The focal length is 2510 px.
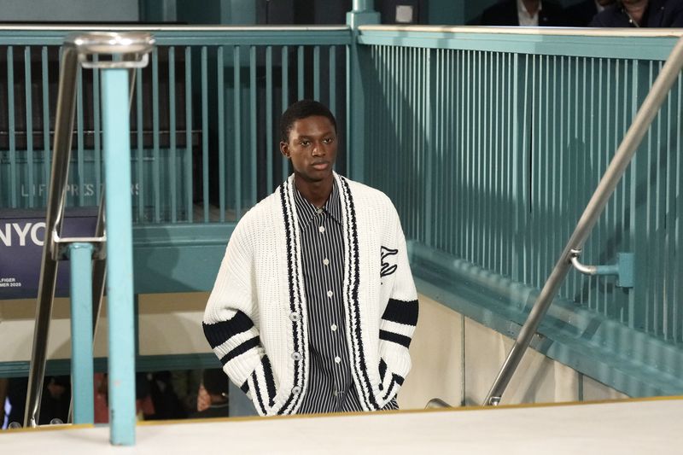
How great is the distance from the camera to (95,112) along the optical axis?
46.3 feet

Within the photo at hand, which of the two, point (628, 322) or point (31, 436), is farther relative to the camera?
point (628, 322)

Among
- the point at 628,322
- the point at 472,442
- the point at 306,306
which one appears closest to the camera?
the point at 472,442

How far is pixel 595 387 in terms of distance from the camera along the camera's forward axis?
884 cm

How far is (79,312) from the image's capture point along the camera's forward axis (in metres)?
5.36

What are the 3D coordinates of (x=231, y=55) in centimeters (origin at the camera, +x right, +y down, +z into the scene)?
(-77, -120, 1758)

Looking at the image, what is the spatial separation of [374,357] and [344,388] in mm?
136

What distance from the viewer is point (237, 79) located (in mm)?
14339

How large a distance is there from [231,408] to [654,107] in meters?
15.4

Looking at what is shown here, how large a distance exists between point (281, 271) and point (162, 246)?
24.0 ft

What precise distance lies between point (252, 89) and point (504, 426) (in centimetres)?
986

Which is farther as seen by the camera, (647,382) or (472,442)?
(647,382)

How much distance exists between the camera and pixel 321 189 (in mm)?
7508

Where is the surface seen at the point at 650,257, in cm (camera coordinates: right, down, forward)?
(104, 10, 847)

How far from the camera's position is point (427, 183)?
41.9 feet

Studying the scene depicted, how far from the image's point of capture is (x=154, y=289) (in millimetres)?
14547

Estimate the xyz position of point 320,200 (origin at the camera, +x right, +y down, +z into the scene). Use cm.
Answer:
(-6, -8, 752)

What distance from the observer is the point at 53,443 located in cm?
443

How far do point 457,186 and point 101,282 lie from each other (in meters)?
4.77

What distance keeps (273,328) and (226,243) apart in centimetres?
747

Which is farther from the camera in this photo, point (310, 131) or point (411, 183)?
point (411, 183)

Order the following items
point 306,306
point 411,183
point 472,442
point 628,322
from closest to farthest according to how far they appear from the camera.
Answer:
1. point 472,442
2. point 306,306
3. point 628,322
4. point 411,183

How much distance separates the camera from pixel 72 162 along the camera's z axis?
16.0 metres
